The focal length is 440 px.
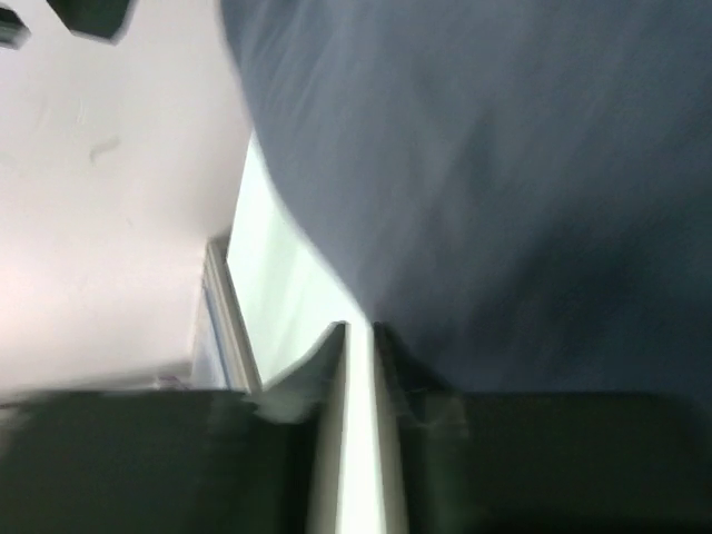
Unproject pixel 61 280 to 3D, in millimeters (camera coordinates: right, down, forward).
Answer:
(-347, 10, 489)

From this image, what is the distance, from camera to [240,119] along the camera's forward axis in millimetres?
429

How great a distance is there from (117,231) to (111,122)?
13.5 centimetres

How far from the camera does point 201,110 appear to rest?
0.408 m

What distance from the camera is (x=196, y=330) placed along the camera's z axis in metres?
0.642

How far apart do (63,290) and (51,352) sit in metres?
0.122

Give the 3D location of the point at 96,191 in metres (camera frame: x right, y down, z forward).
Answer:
(-0.267, -0.083, 0.427)

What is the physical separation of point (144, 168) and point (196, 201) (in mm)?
70

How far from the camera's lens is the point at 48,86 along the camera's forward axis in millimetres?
340

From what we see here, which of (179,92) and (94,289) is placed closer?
(179,92)

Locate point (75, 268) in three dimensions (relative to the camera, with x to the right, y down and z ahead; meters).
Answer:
(-0.328, -0.004, 0.485)

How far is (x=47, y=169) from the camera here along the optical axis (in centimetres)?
39.0

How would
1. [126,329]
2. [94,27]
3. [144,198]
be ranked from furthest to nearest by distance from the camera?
1. [126,329]
2. [144,198]
3. [94,27]

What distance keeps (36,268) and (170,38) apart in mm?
303

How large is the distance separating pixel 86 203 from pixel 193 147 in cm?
12.6

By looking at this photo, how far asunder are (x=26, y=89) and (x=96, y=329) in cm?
33.8

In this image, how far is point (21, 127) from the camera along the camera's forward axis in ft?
1.169

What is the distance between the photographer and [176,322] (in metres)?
0.625

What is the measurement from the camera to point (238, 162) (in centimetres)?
46.6

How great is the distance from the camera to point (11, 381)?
566 millimetres

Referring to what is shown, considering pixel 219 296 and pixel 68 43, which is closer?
pixel 68 43

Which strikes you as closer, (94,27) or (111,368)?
(94,27)

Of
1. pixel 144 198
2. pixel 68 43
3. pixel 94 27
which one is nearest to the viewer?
pixel 94 27
